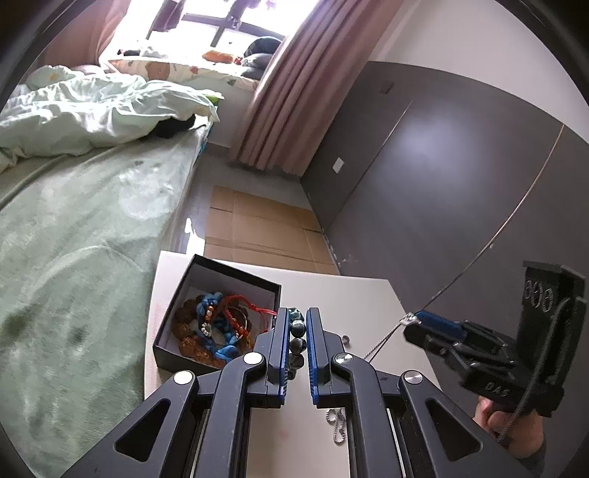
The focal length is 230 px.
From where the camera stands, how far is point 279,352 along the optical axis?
8.8cm

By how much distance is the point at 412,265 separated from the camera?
788mm

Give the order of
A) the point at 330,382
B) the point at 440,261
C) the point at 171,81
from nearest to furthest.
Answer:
the point at 330,382 < the point at 440,261 < the point at 171,81

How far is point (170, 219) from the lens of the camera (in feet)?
1.206

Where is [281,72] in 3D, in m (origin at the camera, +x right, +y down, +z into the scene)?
(-0.090, -1.157, 1.083)

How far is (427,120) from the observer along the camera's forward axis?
29.83 inches

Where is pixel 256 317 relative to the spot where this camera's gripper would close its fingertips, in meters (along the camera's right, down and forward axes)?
(-0.048, 0.039, 0.133)

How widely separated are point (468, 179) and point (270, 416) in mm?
869

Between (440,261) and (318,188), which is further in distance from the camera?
(318,188)

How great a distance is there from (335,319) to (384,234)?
0.726m

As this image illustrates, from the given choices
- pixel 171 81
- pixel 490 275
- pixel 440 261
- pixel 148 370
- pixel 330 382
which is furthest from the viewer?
pixel 171 81

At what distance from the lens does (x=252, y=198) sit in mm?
1337

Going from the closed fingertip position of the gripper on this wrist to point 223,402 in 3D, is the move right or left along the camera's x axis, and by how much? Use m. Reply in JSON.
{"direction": "left", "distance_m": 0.022}

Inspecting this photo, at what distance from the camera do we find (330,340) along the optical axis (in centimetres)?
9.7

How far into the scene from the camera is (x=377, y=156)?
3.407 ft

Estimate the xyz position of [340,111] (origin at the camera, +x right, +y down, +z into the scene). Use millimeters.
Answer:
(325, -1049, 1388)

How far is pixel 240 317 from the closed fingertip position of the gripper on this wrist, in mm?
128

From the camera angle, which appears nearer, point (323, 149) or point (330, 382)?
point (330, 382)

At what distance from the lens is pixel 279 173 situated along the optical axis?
70.12 inches

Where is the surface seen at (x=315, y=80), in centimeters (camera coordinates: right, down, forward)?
(12.8, -114.3, 114.9)

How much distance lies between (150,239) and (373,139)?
119.0 cm

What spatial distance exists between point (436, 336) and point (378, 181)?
101.2 cm

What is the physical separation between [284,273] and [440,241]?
0.635 meters

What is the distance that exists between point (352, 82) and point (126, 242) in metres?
1.716

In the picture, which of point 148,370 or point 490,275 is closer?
point 148,370

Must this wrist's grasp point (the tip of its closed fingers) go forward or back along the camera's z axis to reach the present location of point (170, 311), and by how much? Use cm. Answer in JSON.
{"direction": "forward", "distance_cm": 5.1}

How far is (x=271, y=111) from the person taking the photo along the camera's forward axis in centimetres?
126.9
